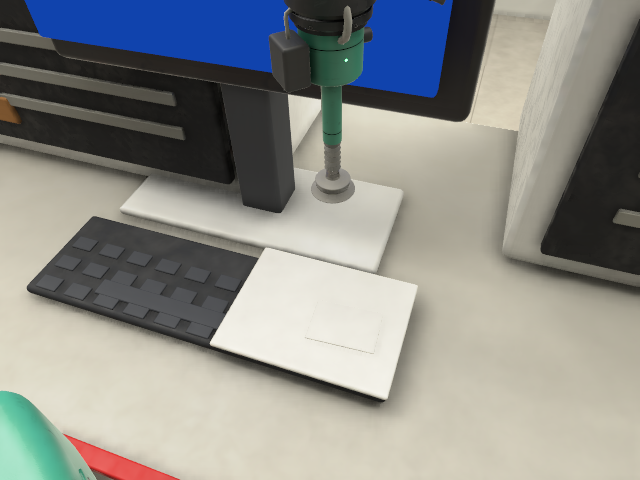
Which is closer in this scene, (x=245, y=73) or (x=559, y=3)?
(x=245, y=73)

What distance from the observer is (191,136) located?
2.815 ft

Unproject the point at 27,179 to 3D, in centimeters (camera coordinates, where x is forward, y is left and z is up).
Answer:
(102.6, 60.3, 12.5)

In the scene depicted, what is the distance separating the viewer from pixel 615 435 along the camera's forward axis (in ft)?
2.095

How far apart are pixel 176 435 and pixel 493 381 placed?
1.432 feet

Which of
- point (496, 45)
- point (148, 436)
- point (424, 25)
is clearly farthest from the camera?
point (496, 45)

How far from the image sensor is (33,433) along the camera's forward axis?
0.731 ft

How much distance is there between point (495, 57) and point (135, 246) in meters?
2.694

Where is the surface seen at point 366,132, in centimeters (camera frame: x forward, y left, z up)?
(111.1, -10.4, 24.0)

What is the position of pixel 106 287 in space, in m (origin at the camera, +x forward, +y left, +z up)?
(0.790, 0.339, -0.075)

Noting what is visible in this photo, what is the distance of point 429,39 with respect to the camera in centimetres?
52.1

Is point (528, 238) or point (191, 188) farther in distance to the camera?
point (191, 188)

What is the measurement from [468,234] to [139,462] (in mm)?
629

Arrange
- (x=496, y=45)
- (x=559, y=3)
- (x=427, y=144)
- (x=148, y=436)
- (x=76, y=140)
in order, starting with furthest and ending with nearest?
(x=496, y=45) > (x=427, y=144) > (x=76, y=140) > (x=559, y=3) > (x=148, y=436)

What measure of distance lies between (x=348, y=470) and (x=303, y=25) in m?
0.513

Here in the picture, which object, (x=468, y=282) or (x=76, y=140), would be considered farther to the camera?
(x=76, y=140)

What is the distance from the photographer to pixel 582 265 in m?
0.797

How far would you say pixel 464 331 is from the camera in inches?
29.55

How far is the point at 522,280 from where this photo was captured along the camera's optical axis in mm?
814

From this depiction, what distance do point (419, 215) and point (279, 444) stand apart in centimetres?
48.2

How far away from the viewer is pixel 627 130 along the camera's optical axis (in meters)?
0.601

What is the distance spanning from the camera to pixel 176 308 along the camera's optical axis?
75.8 centimetres

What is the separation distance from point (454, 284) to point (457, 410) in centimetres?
21.6
